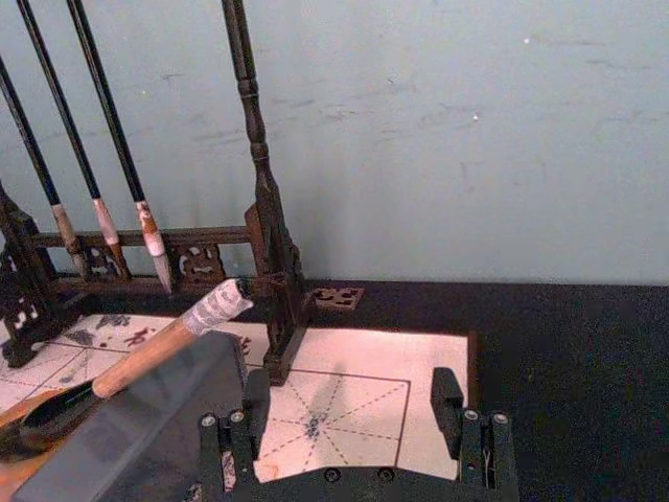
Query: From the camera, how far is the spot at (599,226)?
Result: 345 mm
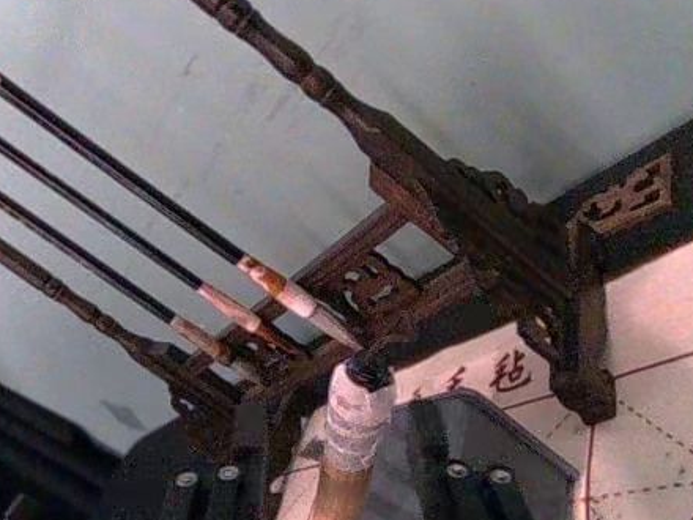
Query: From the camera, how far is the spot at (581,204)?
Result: 349 mm
